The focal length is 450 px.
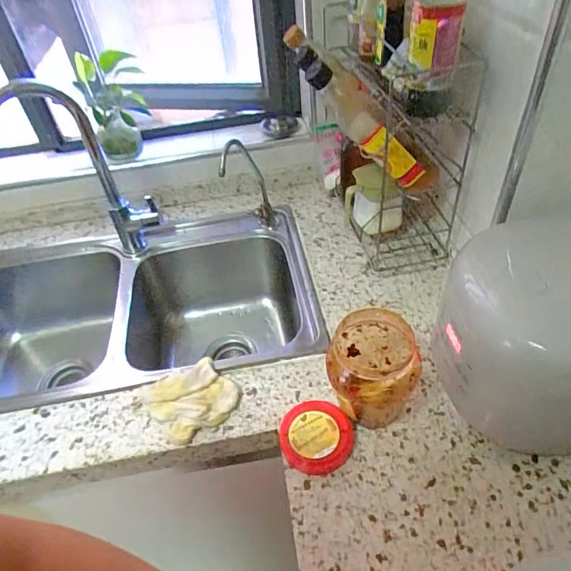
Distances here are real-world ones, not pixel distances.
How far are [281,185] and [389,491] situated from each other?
68.6cm

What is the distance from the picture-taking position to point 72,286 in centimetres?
109.2

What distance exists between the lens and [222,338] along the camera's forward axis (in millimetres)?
1021

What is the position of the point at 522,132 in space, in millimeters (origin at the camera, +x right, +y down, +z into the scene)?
(303, -196, 581)

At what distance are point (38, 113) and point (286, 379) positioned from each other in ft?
2.517

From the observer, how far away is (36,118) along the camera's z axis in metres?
0.962

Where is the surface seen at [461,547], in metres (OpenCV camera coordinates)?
(0.194, 0.288, 0.499)

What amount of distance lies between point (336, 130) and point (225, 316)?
46.3 centimetres

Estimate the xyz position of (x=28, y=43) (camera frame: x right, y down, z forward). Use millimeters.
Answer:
(-504, -474, 890)

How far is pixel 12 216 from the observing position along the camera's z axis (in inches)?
38.17

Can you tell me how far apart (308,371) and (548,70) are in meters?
0.484

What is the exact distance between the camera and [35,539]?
32.5cm

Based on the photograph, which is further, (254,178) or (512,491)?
(254,178)

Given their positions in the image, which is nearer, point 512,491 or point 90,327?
point 512,491

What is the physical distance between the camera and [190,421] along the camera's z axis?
2.029ft

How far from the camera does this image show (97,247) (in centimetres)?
93.0

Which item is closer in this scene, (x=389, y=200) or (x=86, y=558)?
(x=86, y=558)

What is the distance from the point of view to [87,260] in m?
1.042

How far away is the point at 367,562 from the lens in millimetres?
497

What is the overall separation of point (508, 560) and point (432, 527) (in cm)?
8.1

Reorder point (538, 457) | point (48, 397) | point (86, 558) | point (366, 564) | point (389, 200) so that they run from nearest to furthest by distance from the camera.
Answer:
point (86, 558) < point (366, 564) < point (538, 457) < point (48, 397) < point (389, 200)

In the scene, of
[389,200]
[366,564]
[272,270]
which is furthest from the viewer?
[272,270]

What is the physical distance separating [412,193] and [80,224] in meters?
0.696
